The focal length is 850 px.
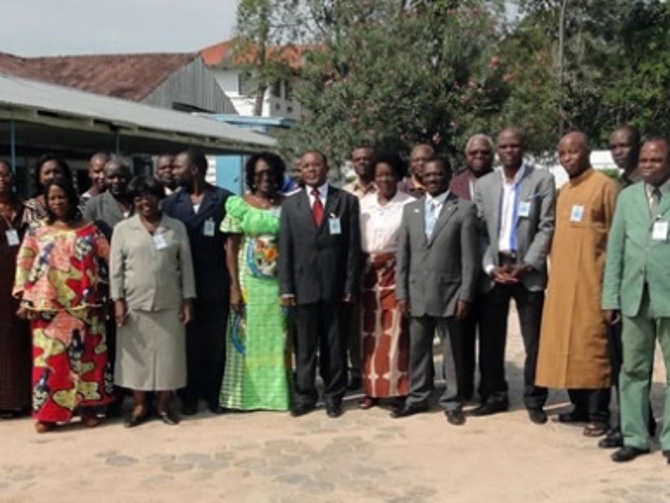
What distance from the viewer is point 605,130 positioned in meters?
30.2

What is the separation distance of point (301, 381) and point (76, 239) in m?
1.72

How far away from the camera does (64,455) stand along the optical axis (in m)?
4.92

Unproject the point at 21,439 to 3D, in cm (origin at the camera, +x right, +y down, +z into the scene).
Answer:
(-192, 116, 523)

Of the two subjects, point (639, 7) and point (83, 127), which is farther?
point (639, 7)

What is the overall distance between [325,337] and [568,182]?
1.86 metres

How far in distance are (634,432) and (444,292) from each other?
54.7 inches

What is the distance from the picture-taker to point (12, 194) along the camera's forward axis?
5.56 m

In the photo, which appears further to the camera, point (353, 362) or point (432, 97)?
point (432, 97)

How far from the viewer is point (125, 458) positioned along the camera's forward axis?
15.9ft

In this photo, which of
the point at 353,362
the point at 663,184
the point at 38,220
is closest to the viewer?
the point at 663,184

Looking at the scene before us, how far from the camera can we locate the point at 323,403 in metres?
6.00

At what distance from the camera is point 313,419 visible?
5.62 meters

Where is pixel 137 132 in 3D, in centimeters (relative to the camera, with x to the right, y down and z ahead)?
(-370, -223, 1595)

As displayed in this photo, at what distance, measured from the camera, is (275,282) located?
18.6 feet

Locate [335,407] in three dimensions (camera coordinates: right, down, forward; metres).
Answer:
(0.01, 1.04, 5.70)

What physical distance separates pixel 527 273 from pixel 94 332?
9.06 feet

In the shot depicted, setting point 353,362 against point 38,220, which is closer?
point 38,220

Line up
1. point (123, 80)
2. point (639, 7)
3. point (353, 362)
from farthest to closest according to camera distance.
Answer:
point (639, 7), point (123, 80), point (353, 362)

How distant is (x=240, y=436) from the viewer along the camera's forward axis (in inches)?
207

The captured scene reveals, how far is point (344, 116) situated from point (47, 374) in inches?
414

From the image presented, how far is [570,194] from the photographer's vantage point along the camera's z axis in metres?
5.08

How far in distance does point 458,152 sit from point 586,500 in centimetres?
1085
